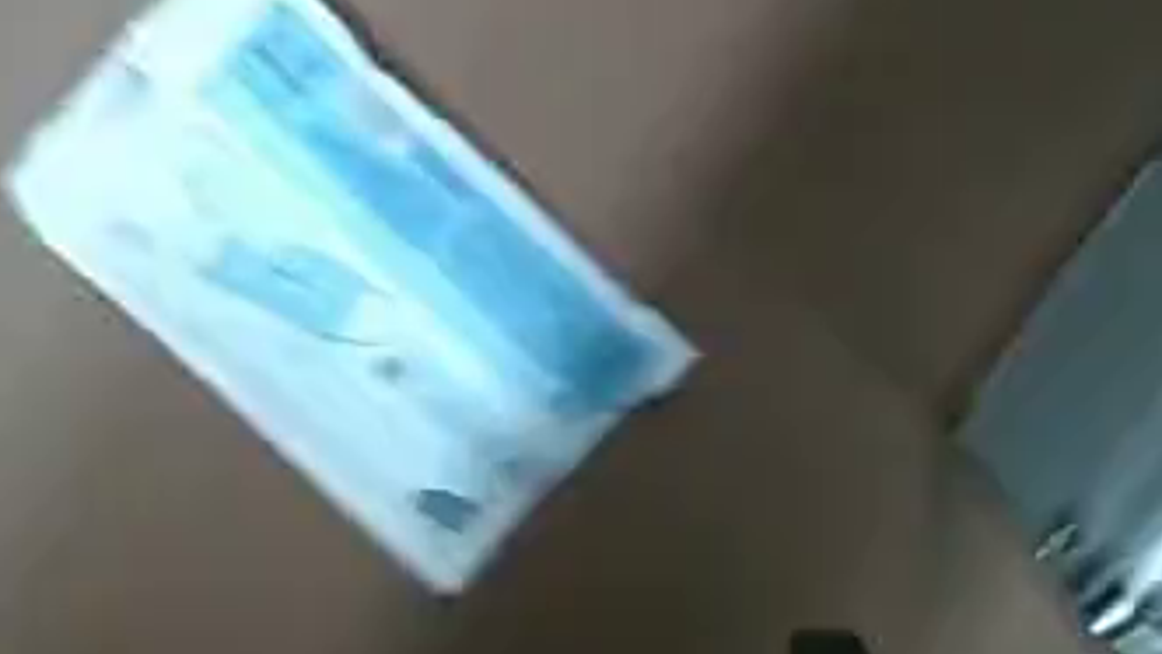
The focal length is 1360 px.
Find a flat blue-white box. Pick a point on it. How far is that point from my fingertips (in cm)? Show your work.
Where the fingertips would meet: pixel (396, 648), depth ≈ 15.6 cm
Flat blue-white box: pixel (341, 271), depth ≈ 51.6 cm
Ahead = object depth - fingertip depth = 51.6 - 15.6 = 36.0 cm
Right of the fingertips ≈ -4.0 cm
Down from the fingertips ≈ -2.7 cm
Total distance = √(ahead² + right² + down²) = √(36.0² + (-4.0)² + (-2.7)²) = 36.3 cm
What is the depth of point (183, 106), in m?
0.505
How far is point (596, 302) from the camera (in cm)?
52.2
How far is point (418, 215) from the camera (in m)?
0.512
